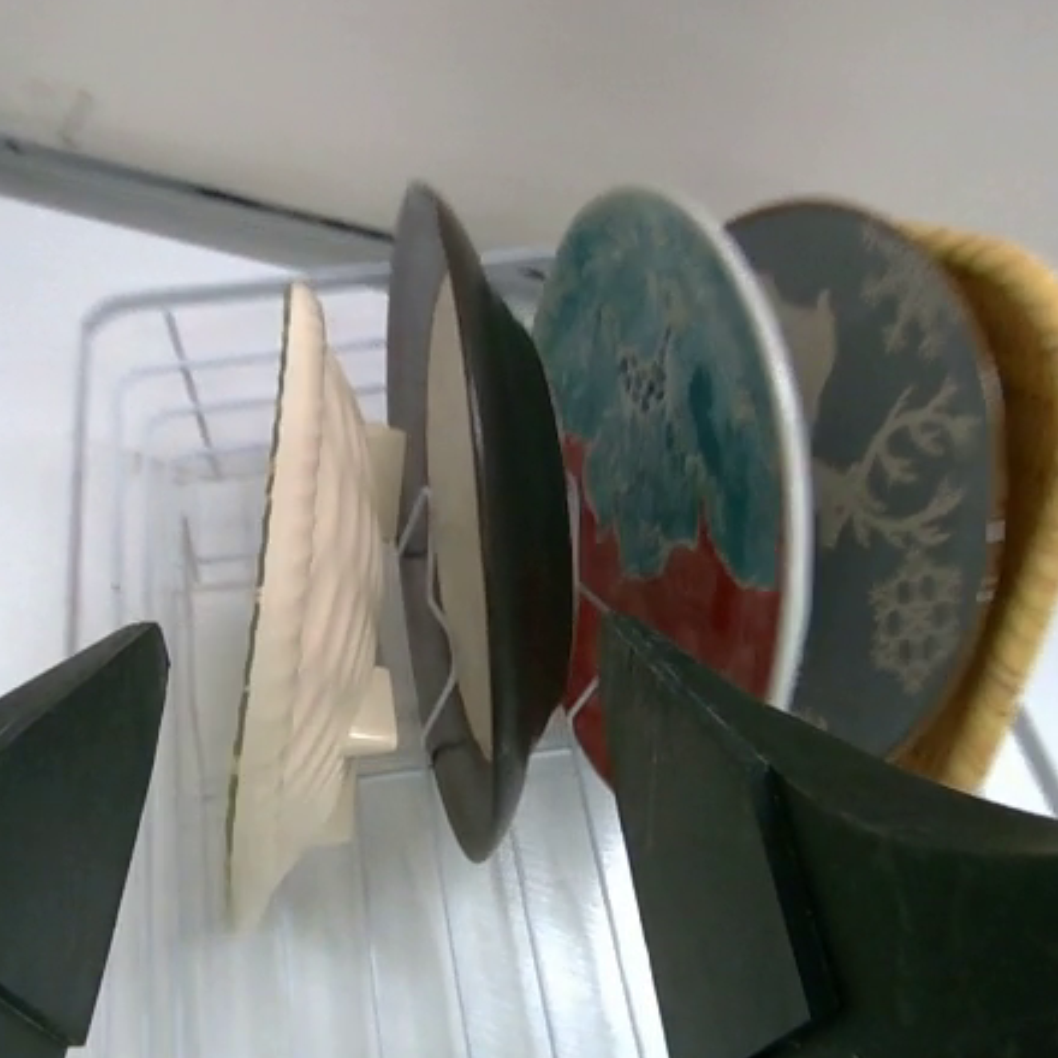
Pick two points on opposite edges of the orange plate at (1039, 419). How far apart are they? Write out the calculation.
True size ~ 13.3 cm
Opposite edges: (1003, 243), (1007, 731)
Apparent size = sqrt((1007 - 1003)**2 + (731 - 243)**2) = 488 px
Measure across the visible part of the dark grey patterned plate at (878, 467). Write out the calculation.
True size ~ 16.1 cm
Opposite edges: (851, 208), (920, 735)
Apparent size = sqrt((920 - 851)**2 + (735 - 208)**2) = 531 px
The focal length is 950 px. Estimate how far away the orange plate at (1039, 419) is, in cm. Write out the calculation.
Distance = focal length * true size / apparent size = 950 * 13.3 / 488 = 25.9 cm
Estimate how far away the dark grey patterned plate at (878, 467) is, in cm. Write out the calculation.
Distance = focal length * true size / apparent size = 950 * 16.1 / 531 = 28.8 cm
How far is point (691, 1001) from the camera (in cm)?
10.3
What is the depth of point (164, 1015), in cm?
35.5
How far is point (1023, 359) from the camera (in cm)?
24.6
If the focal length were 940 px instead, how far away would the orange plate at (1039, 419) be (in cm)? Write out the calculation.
Distance = focal length * true size / apparent size = 940 * 13.3 / 488 = 25.6 cm
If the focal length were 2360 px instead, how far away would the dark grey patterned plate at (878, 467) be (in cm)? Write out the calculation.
Distance = focal length * true size / apparent size = 2360 * 16.1 / 531 = 71.6 cm
